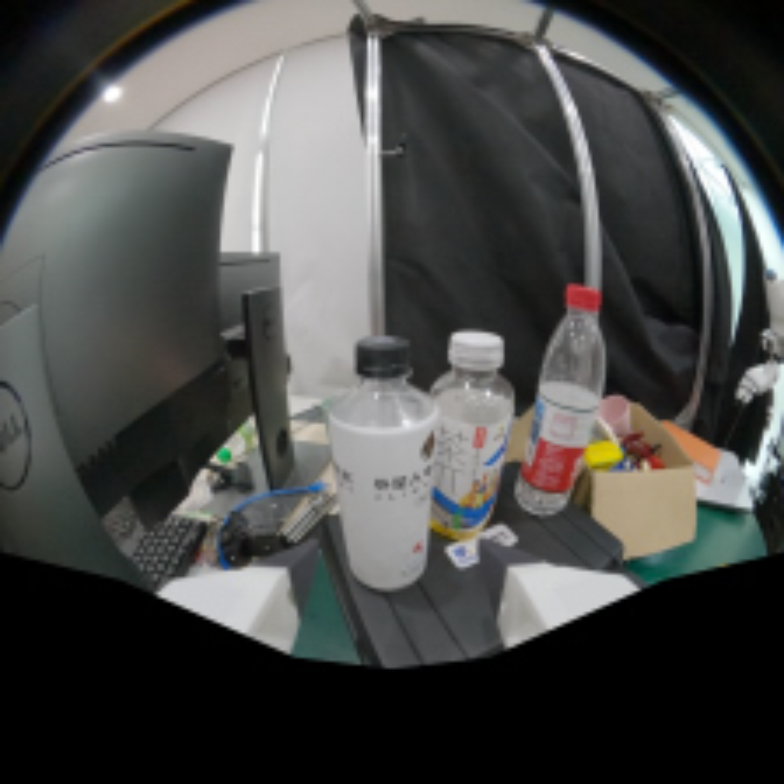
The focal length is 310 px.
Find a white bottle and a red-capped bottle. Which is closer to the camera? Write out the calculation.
White bottle: pixel (383, 481), depth ≈ 15.9 cm
Red-capped bottle: pixel (565, 421), depth ≈ 22.7 cm
Depths: 15.9 < 22.7
Answer: white bottle
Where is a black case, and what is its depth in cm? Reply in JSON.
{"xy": [439, 614], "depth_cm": 18.4}
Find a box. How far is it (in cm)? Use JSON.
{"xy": [642, 495], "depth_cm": 29.3}
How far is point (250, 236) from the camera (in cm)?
111.0
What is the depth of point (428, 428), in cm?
15.8
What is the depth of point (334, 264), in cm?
110.0
